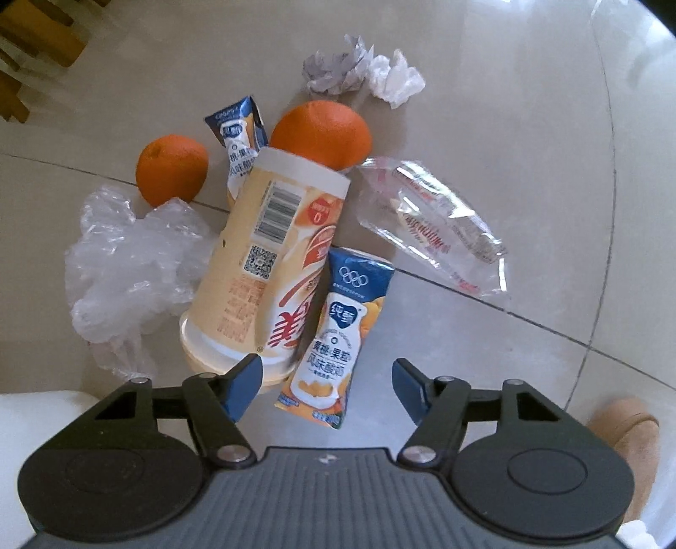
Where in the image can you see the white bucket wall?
[38,409]

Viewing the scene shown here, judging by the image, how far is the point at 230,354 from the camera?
0.540 ft

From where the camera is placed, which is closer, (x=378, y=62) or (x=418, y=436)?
(x=418, y=436)

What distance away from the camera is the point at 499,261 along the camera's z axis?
0.652 ft

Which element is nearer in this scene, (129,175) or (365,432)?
(365,432)

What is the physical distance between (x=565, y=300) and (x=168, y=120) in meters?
0.423

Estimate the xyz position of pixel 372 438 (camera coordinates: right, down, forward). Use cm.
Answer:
(3.4, 11.0, 21.4)

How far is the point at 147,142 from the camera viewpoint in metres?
0.296

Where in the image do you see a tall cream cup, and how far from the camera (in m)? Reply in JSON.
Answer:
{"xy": [270, 262], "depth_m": 0.156}

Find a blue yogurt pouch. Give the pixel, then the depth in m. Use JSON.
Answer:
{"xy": [338, 333], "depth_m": 0.175}

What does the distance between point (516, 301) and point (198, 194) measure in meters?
0.279

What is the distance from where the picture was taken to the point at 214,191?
263 mm

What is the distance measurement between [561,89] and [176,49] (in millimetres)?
470

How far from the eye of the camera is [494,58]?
21.3 cm

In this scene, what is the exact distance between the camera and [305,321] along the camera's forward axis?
0.619 feet

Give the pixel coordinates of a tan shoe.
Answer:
(629, 439)

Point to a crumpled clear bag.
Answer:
(126, 257)

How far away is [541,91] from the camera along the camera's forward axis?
0.660 feet

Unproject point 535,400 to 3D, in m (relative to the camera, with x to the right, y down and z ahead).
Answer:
(0.059, 0.031, 0.071)

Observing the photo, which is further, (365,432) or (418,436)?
(365,432)

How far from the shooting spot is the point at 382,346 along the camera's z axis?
8.59 inches

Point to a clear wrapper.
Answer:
[435,228]

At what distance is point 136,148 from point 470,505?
1.354 feet
